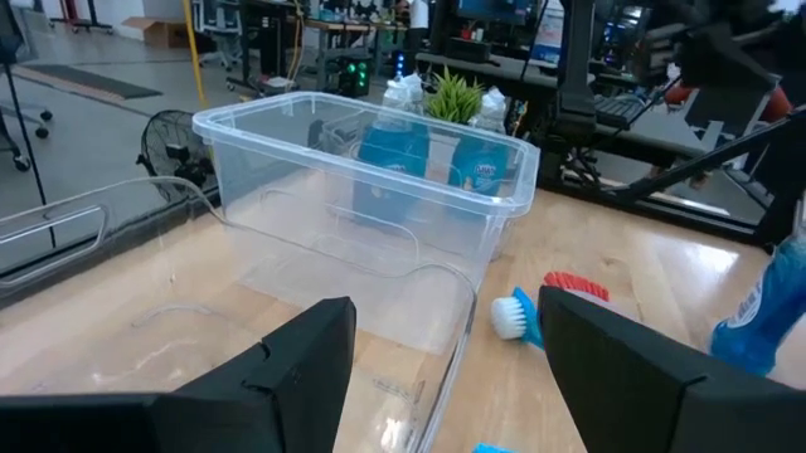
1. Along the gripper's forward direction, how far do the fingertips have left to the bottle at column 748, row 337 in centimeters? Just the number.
20.9
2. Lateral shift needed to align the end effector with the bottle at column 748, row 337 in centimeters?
right 29.3
